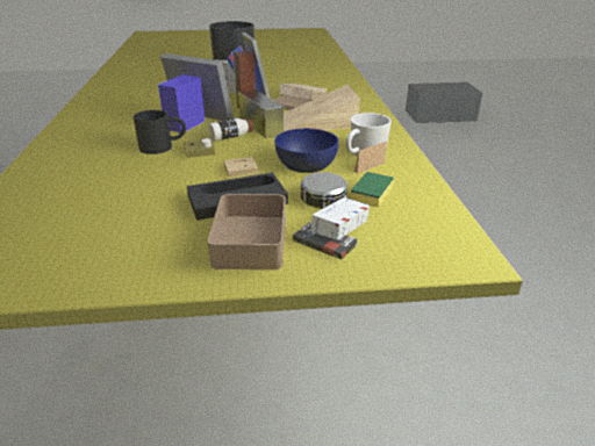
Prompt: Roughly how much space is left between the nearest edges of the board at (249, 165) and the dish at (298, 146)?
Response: 5 centimetres

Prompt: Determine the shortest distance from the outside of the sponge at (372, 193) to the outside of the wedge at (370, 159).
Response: 4 centimetres

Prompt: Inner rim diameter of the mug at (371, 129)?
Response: 8 centimetres

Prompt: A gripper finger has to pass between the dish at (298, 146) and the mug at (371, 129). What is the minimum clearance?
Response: 2 centimetres

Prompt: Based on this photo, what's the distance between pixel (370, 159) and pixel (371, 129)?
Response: 7 centimetres

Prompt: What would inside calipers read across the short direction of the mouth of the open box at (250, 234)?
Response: 10 centimetres

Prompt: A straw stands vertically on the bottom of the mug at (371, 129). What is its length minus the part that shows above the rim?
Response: 7 centimetres

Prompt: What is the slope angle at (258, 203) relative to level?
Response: 90 deg

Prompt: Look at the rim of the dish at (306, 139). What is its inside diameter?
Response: 13 centimetres

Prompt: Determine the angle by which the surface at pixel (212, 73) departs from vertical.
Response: 11 deg

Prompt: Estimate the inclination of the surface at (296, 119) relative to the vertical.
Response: 68 deg

